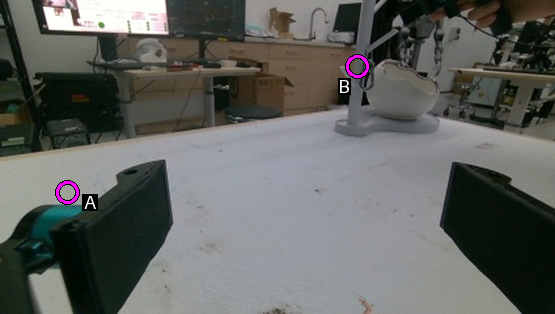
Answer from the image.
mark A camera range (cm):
24.2
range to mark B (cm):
45.7
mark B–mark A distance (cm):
41.7
